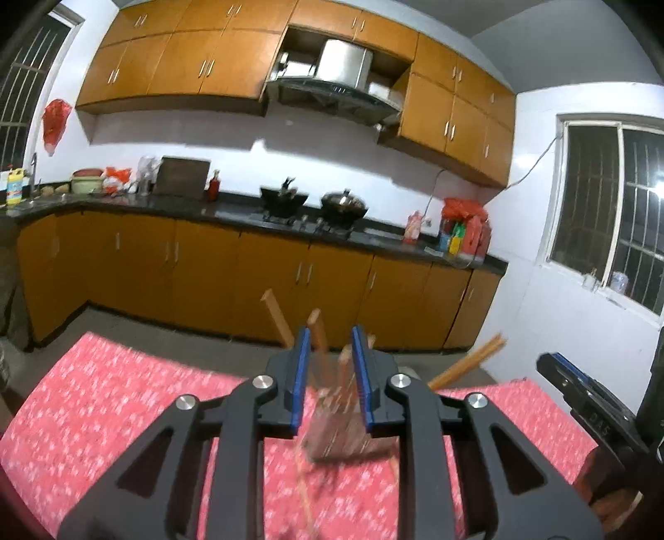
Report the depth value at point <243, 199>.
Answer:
1.687 metres
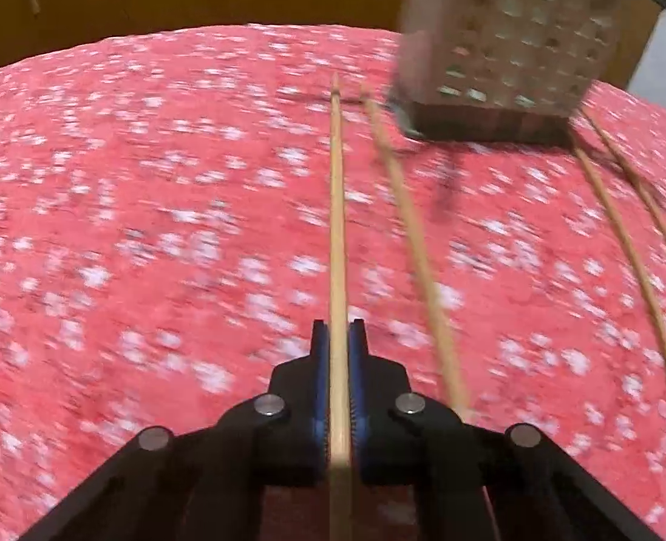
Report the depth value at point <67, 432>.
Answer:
0.099 metres
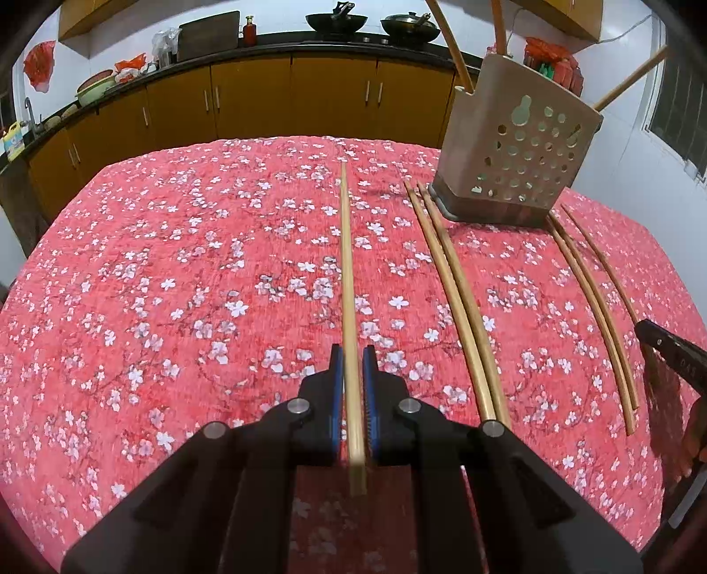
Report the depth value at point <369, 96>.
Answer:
1.011 metres
